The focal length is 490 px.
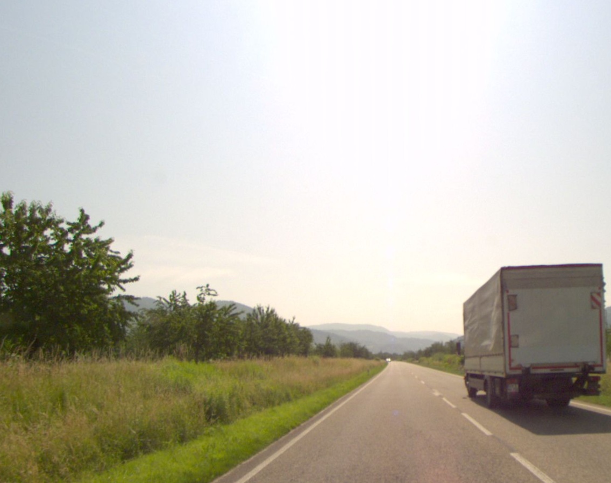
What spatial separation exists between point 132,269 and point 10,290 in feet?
15.1

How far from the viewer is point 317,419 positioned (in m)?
14.1

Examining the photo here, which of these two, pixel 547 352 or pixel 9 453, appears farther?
pixel 547 352

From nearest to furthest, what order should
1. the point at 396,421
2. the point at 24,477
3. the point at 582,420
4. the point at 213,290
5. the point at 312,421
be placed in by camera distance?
the point at 24,477, the point at 582,420, the point at 396,421, the point at 312,421, the point at 213,290

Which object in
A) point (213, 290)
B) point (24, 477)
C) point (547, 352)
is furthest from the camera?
point (213, 290)

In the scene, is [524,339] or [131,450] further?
[524,339]

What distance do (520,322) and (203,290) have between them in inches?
1294

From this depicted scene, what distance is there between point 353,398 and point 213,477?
14.7 m

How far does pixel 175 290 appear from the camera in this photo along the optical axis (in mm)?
55036

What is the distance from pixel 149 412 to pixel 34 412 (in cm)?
190

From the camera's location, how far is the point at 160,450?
31.0 ft

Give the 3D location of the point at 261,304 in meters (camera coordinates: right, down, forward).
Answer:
(-4.31, 6.79, 53.68)

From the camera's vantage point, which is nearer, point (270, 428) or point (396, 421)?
point (270, 428)

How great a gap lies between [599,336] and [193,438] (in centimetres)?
929

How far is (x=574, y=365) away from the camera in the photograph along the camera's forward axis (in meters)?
9.28

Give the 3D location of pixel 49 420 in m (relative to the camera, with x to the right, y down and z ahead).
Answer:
(-4.37, 3.14, 8.96)

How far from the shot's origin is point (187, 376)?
48.1ft

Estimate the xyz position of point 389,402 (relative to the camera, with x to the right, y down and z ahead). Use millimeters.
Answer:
(3266, 6163, 18196)

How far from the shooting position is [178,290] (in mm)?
55568

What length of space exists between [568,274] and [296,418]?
26.9ft

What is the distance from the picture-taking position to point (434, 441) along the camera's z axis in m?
9.12

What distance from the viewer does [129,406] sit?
428 inches

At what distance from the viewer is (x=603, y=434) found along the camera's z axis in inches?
338
